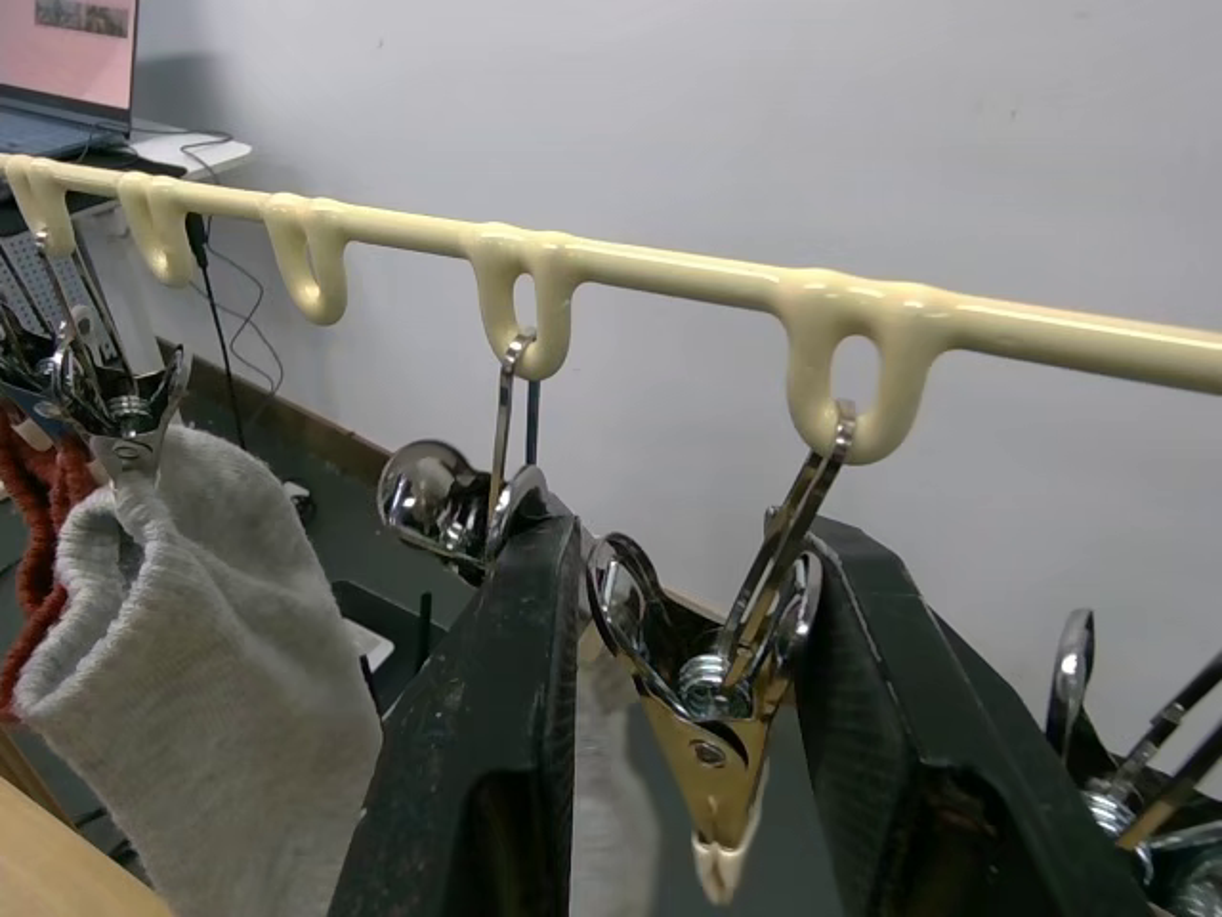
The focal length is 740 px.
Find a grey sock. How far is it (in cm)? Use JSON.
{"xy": [189, 631], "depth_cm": 14.3}
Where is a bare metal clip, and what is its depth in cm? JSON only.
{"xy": [716, 765], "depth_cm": 9.3}
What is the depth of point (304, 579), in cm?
19.0
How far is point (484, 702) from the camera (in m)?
0.064
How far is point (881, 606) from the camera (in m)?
0.073
